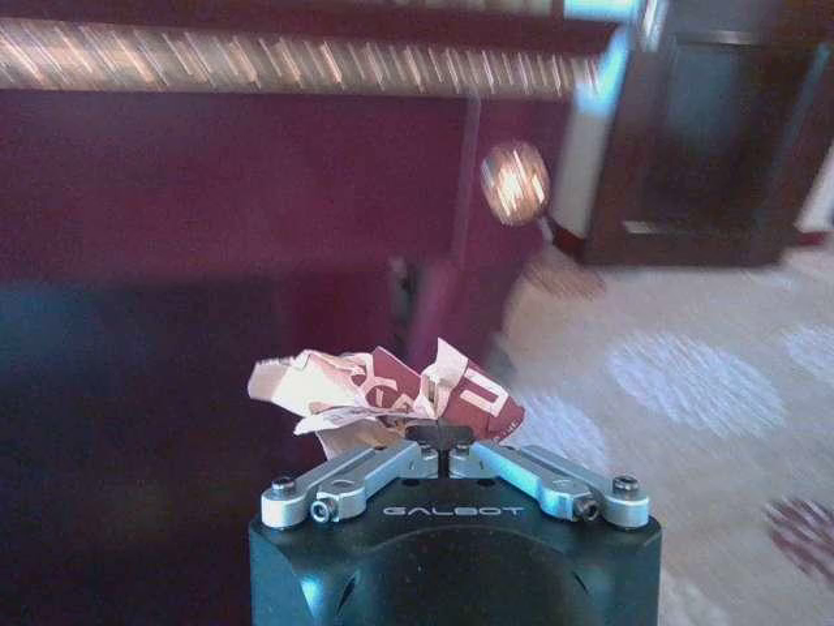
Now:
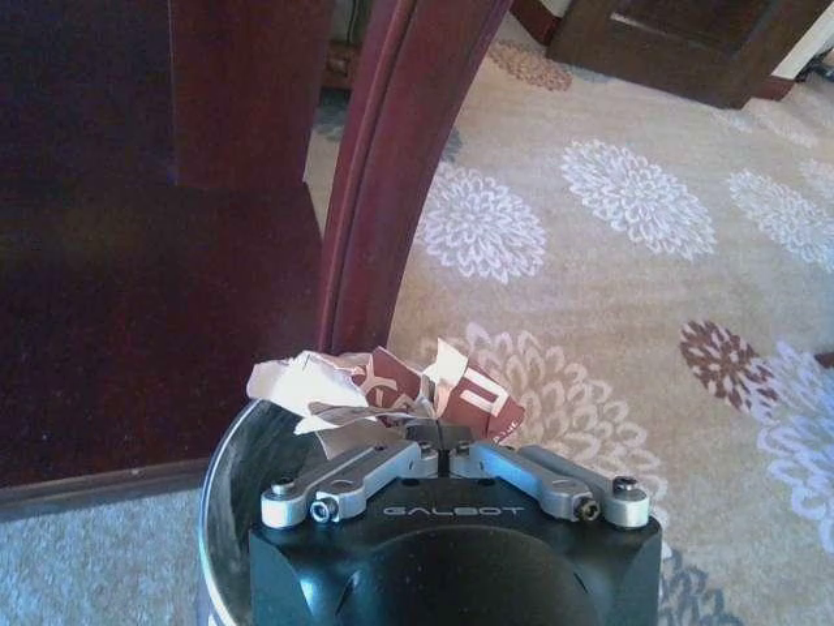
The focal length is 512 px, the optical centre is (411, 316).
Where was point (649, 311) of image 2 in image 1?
[727, 500]
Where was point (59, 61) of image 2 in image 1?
[217, 402]
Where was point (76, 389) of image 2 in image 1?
out of view
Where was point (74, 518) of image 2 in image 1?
out of view
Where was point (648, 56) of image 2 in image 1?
[671, 249]
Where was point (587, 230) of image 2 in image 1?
[646, 427]
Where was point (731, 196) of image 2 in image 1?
[792, 358]
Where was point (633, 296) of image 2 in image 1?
[707, 487]
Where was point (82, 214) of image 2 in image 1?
[230, 502]
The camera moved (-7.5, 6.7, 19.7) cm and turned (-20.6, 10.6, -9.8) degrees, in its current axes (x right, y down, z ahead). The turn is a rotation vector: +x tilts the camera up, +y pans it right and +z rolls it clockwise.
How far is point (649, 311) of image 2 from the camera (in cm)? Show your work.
Match in image 1: (727, 500)
Lens distortion: small
Corrected for the turn = (727, 500) rotated by (20.6, -10.6, 9.8) degrees = (577, 338)
Shift in x = 577 - 649 = -72 px
Pixels from centre = 577 - 411 = 166 px
Depth = (focal length × move right - pixels from centre × move ahead) / shift = (512 × (-7.5) - 166 × 19.7) / (-72) = (-3840 - 3270.2) / (-72) = -7110.2 / (-72) = 98.8 cm
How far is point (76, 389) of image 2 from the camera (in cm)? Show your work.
Match in image 1: out of view, so can't triangulate
Estimated depth ≈ 51.2 cm
